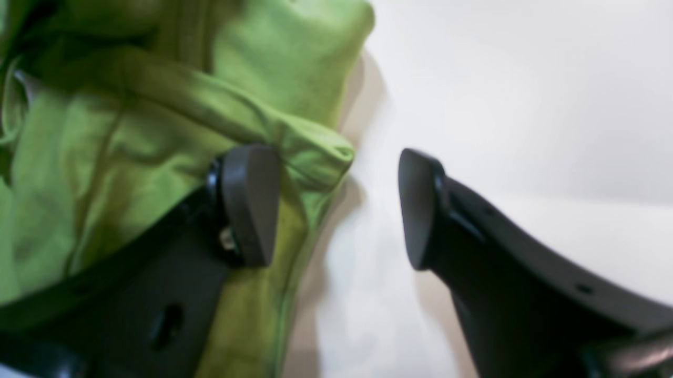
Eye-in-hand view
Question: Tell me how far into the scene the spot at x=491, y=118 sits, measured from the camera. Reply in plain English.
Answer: From the viewpoint of this photo, the spot at x=491, y=118 is 140 millimeters away.

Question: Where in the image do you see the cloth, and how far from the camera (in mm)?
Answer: x=132, y=132, 104 millimeters

